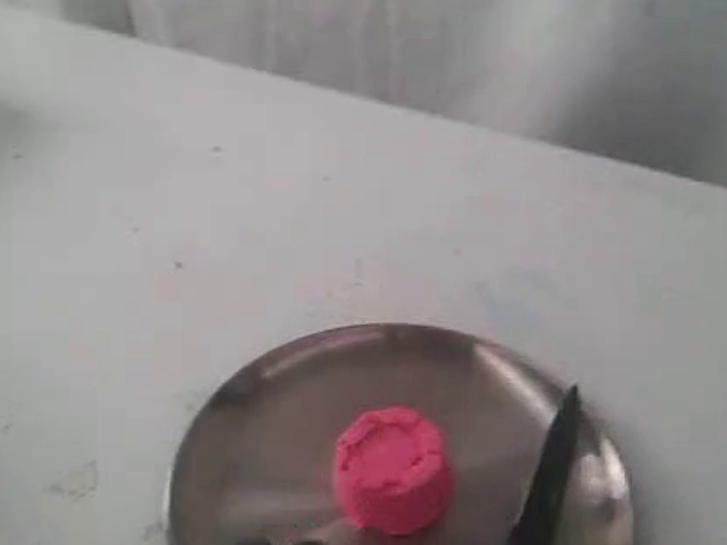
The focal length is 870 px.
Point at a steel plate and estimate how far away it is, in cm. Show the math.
Location: (253, 468)
Opposite edges: (197, 417), (506, 530)
Size in pixels = sqrt((506 - 197)**2 + (530 - 417)**2) = 329 px
True size ~ 20.1 cm
Distance = focal length * true size / size in pixels = 870 * 20.1 / 329 = 53.2 cm
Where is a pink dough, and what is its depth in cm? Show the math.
Location: (394, 480)
Opposite edges: (394, 408), (394, 535)
Size in pixels = 535 - 408 = 127 px
True size ~ 7.3 cm
Distance = focal length * true size / size in pixels = 870 * 7.3 / 127 = 50.0 cm
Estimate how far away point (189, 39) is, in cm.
101.6
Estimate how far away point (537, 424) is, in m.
0.53
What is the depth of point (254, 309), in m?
0.64
